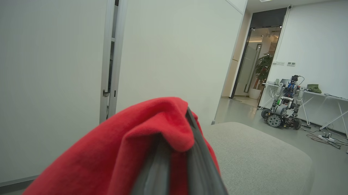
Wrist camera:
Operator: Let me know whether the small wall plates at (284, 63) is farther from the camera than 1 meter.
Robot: yes
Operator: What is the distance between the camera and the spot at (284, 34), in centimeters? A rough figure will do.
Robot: 282 centimeters
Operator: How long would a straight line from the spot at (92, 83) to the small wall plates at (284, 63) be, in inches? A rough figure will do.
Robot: 143 inches
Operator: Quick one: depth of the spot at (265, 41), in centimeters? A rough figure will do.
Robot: 358 centimeters
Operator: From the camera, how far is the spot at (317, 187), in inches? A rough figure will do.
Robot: 40 inches
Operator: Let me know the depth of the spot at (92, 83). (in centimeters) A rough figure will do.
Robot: 63 centimeters
